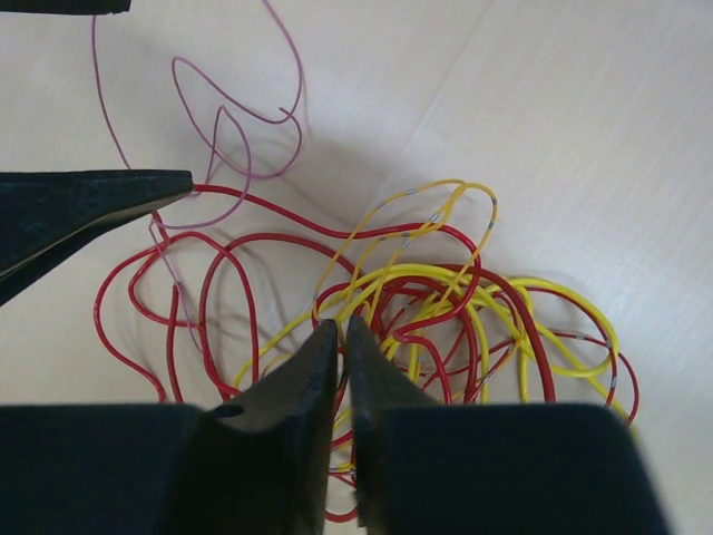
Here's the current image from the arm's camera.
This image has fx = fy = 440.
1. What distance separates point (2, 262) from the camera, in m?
0.078 m
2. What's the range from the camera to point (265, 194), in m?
0.210 m
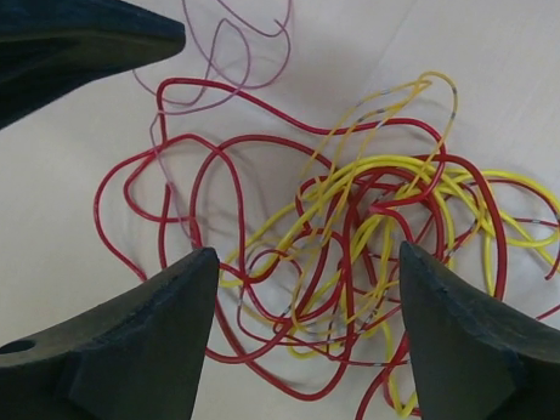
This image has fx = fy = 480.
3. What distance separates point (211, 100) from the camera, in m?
0.265 m
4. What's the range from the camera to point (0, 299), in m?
0.306 m
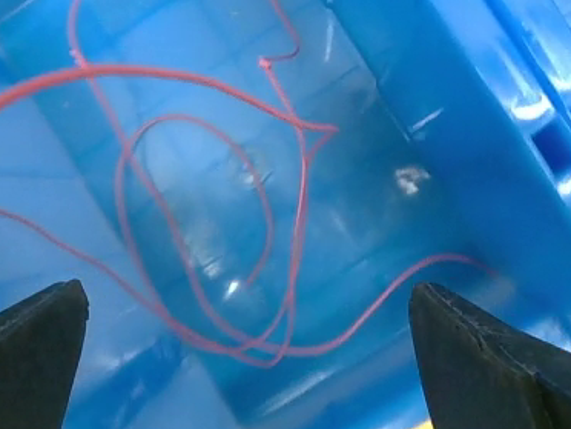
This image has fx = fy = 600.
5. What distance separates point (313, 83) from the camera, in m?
0.248 m
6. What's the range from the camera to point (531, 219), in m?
0.163 m
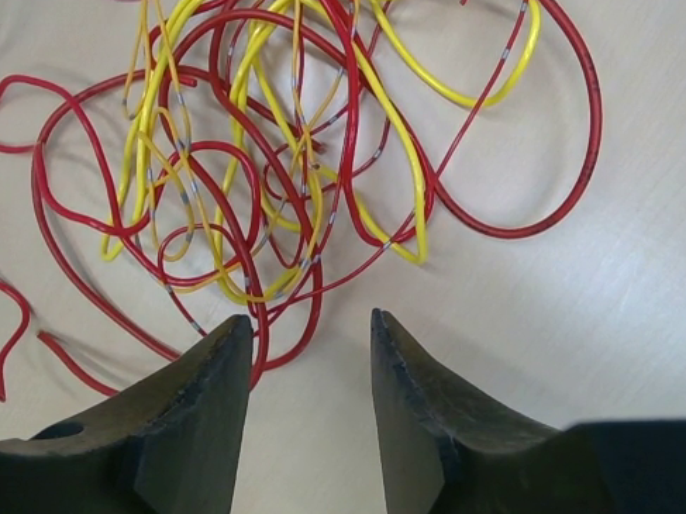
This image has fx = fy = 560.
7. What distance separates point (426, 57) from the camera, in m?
0.190 m
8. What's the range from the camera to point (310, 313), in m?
0.194 m
